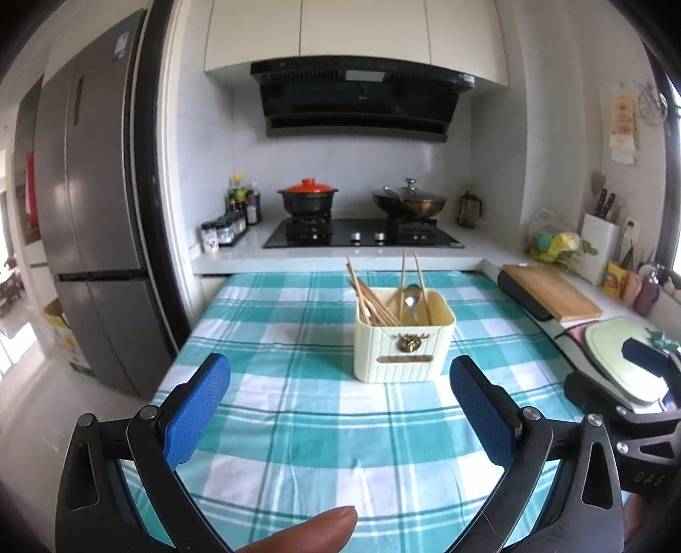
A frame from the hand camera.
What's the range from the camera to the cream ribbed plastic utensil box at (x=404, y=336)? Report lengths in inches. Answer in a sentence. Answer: From where the picture was taken, the cream ribbed plastic utensil box at (x=404, y=336) is about 15.2 in away.
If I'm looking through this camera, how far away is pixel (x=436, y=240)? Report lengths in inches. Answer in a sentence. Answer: Measured from the camera, pixel (x=436, y=240) is 38.9 in away.
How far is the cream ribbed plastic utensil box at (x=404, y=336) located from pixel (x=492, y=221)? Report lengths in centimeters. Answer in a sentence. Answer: Measured in 3D, the distance from the cream ribbed plastic utensil box at (x=404, y=336) to pixel (x=492, y=221) is 101.1 cm.
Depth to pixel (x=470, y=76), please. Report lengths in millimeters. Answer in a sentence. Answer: Looking through the camera, pixel (x=470, y=76) is about 720 mm away.
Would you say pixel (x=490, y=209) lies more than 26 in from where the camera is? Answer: Yes
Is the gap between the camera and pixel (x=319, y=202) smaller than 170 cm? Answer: Yes
